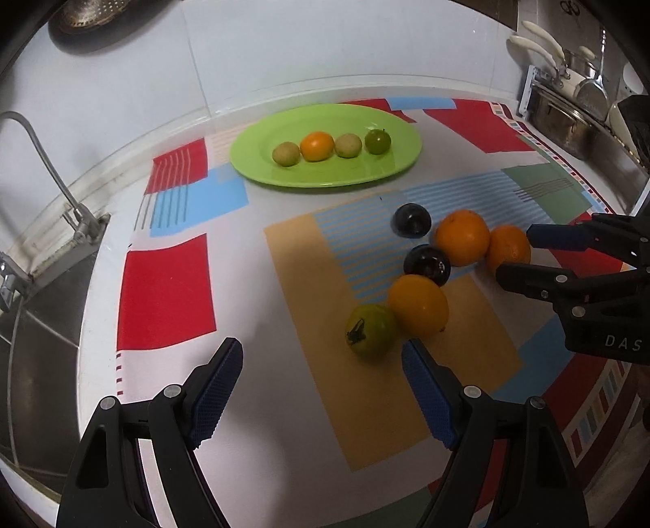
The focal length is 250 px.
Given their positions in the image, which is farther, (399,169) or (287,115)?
(287,115)

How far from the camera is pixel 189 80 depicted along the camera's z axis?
0.742 feet

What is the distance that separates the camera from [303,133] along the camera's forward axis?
0.915ft

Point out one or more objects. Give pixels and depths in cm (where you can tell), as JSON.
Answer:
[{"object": "tap", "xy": [83, 221]}, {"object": "green plate", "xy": [391, 162], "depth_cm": 21.6}, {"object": "yellow-orange fruit", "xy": [419, 306], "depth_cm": 12.1}, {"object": "green fruit", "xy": [370, 330], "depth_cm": 11.7}]

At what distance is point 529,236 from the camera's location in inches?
5.50

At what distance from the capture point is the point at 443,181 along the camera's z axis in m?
0.22

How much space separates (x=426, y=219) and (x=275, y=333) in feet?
0.42

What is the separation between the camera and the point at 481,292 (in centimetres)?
14.9

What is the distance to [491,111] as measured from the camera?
355 mm

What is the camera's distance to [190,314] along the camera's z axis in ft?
0.51

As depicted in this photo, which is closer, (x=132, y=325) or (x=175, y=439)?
(x=175, y=439)

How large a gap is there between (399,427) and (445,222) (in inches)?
5.12

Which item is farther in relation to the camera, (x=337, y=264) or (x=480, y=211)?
(x=480, y=211)

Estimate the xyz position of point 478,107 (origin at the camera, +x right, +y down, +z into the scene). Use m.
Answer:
(0.322, -0.347, 0.349)

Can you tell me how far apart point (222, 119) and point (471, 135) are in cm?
37.2

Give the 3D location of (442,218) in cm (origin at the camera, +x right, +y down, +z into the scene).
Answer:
(10.1, -4.8, 18.9)

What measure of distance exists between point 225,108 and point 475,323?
0.39 m

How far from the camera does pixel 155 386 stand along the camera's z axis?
0.12 metres
